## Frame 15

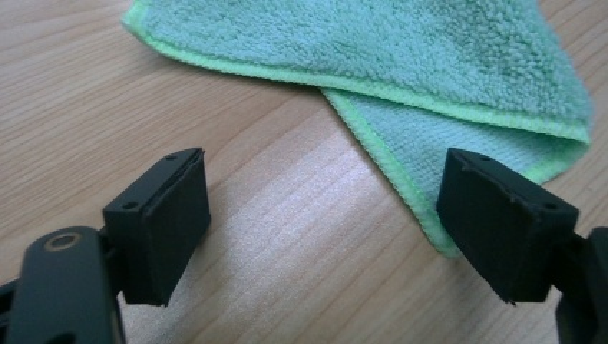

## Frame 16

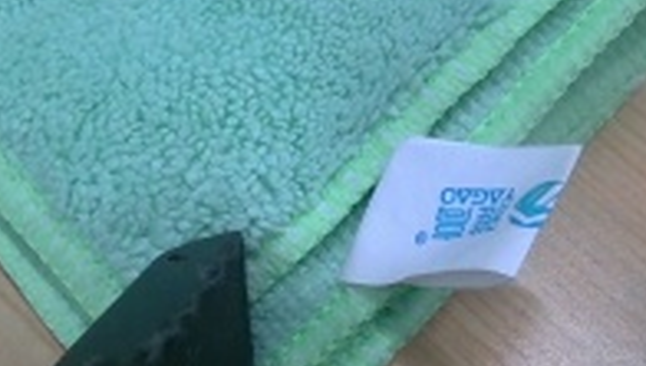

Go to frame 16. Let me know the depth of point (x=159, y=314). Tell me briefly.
I'd say 7.2 cm.
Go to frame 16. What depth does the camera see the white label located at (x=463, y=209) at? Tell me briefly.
It's 8.1 cm away.
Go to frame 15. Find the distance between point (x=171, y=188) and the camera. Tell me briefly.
Approximately 7.1 cm.
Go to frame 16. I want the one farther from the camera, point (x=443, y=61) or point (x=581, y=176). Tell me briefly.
Probably point (x=581, y=176).
